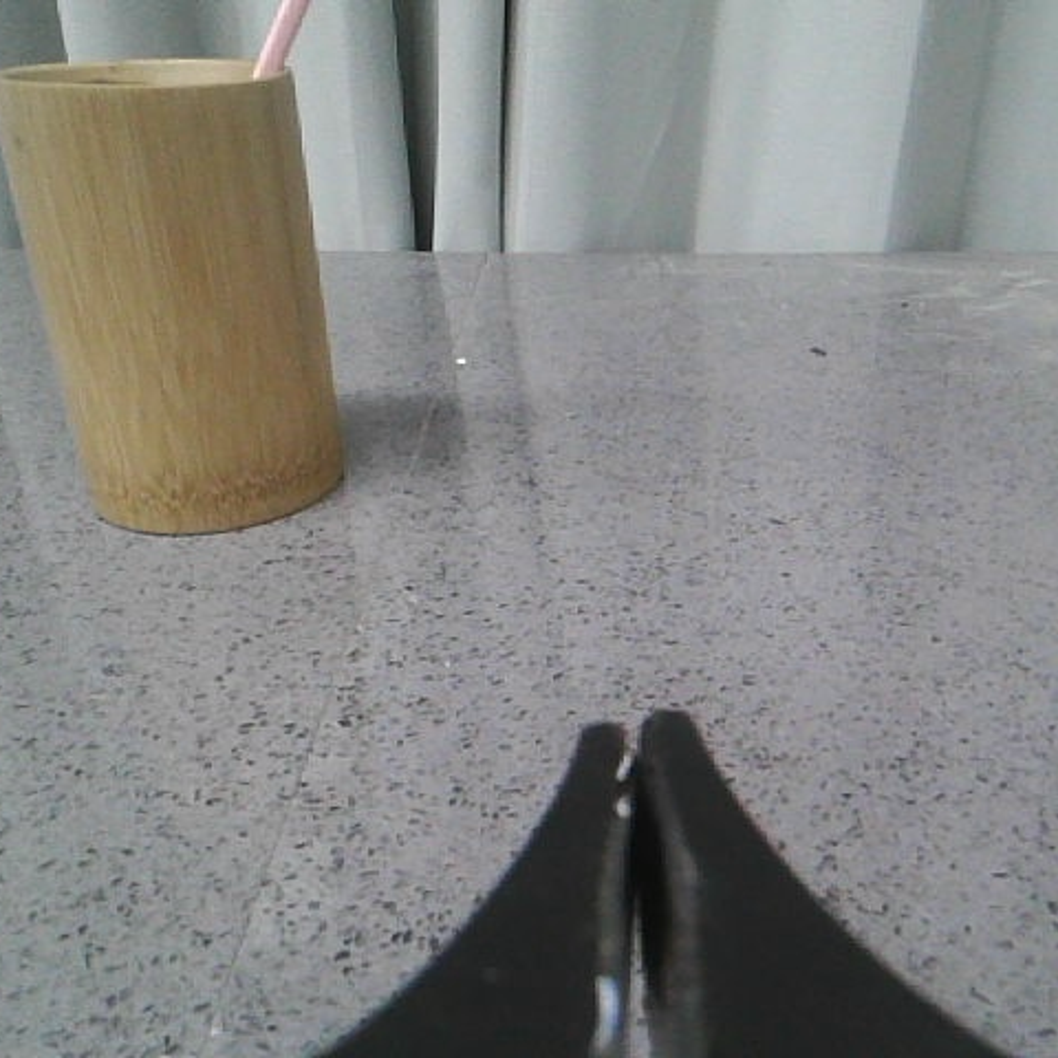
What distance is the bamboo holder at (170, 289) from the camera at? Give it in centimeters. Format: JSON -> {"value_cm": 29.6}
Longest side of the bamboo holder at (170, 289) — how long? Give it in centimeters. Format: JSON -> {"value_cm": 14.8}
